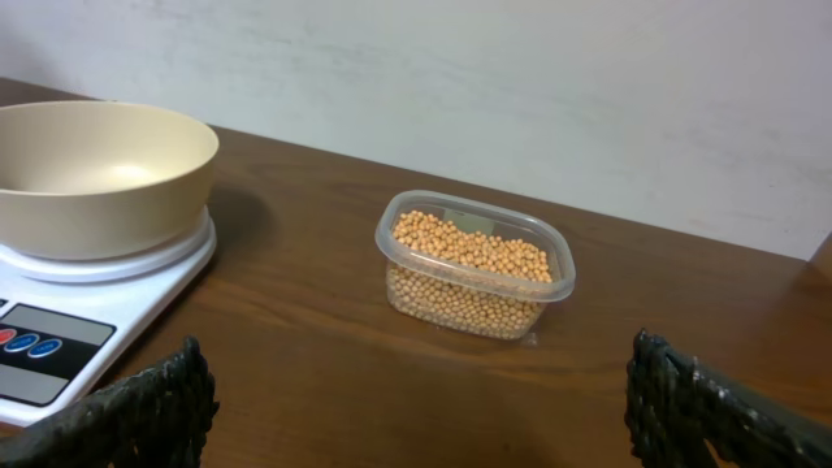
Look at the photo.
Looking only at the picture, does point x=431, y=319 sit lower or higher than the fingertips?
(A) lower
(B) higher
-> B
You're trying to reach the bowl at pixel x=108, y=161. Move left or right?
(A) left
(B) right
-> A
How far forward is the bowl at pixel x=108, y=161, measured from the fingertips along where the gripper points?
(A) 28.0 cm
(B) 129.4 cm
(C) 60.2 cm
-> A
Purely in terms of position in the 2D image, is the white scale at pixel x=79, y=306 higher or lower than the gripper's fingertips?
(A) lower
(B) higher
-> B
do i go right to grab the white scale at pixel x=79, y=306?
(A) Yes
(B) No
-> B
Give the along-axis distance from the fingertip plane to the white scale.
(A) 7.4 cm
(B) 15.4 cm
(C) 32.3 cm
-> B
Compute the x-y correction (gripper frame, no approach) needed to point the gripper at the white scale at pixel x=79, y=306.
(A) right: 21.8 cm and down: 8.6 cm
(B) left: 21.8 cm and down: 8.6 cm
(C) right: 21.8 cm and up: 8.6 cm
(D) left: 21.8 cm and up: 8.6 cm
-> B
